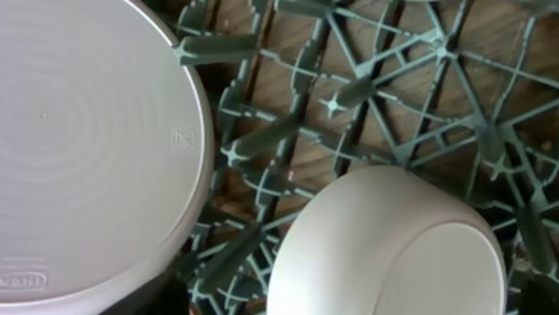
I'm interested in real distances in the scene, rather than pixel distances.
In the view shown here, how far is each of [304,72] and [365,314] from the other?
14.6 cm

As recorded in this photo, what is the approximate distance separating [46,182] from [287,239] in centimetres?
10.3

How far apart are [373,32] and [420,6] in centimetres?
3.0

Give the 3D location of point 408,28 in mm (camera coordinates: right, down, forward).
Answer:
(73, -72, 268)

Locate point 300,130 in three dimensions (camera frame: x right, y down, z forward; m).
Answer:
(0.013, -0.016, 0.302)

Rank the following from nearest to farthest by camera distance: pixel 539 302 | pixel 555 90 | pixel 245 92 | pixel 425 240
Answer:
pixel 539 302 → pixel 425 240 → pixel 555 90 → pixel 245 92

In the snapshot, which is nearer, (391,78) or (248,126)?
(391,78)

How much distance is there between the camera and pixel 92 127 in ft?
0.785

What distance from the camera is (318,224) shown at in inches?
8.52

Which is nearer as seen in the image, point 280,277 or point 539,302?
point 539,302

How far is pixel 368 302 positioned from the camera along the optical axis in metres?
0.191

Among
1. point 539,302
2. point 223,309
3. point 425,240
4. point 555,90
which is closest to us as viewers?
point 539,302

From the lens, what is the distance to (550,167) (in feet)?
0.828

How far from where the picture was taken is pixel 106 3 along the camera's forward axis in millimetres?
257

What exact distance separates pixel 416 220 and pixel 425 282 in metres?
0.025

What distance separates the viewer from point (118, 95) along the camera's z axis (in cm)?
25.1

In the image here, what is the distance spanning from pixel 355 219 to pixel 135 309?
138 millimetres

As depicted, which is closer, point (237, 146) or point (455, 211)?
point (455, 211)

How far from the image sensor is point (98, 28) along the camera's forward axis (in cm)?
25.2

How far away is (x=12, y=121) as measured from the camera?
8.66 inches

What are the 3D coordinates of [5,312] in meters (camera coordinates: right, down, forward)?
(-0.099, 0.056, 0.203)

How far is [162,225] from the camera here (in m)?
0.247

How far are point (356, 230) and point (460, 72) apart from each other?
11.6 centimetres
